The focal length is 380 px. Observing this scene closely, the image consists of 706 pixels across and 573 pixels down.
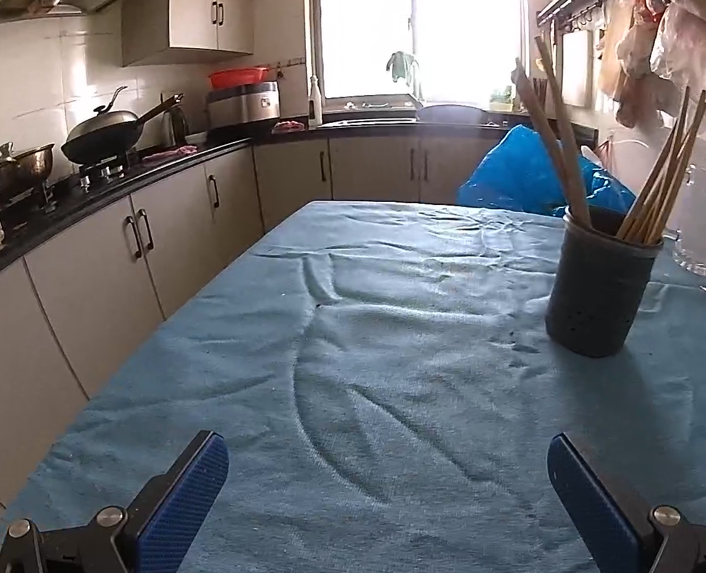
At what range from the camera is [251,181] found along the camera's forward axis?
1.605 m

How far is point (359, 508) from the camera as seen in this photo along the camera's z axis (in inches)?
6.45

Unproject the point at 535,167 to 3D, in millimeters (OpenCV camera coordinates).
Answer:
(402, -278, 757)

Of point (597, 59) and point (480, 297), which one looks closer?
point (480, 297)

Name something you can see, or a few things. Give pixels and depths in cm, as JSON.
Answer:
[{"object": "dark utensil holder", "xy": [603, 281], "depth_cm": 22.3}, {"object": "blue tablecloth", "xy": [392, 380], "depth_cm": 24.8}]

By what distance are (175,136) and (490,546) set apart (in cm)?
191.7

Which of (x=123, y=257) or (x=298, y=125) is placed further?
(x=298, y=125)

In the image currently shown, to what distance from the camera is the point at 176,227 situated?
1.151 metres

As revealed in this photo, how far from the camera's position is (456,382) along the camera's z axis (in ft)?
0.792

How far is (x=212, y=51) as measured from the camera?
1550 mm

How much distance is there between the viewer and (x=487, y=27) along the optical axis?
1600 mm

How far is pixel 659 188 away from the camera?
8.53 inches

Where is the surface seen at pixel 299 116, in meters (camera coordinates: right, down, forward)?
(-0.313, -0.964, 1.986)

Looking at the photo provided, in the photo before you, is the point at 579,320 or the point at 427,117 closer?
the point at 579,320

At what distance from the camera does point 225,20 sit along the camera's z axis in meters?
1.529

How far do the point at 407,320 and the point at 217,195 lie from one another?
4.136 feet

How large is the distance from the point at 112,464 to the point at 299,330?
0.180 m

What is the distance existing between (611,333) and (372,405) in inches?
7.42
